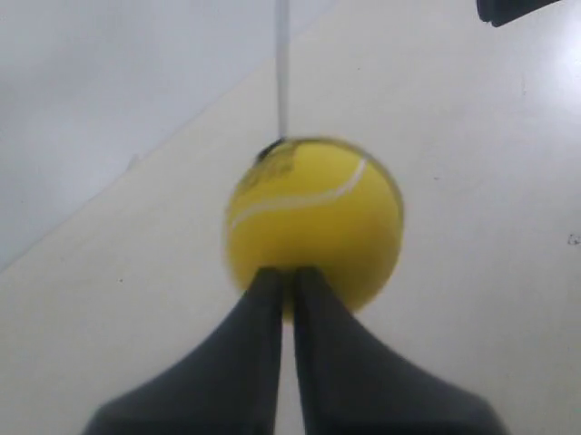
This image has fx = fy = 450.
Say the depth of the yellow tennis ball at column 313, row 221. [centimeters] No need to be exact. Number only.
14
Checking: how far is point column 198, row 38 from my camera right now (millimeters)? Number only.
600
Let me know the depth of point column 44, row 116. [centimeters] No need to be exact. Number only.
47
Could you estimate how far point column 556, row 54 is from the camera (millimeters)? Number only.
557
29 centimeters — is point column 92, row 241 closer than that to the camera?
No
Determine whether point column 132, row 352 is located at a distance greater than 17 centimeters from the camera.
Yes
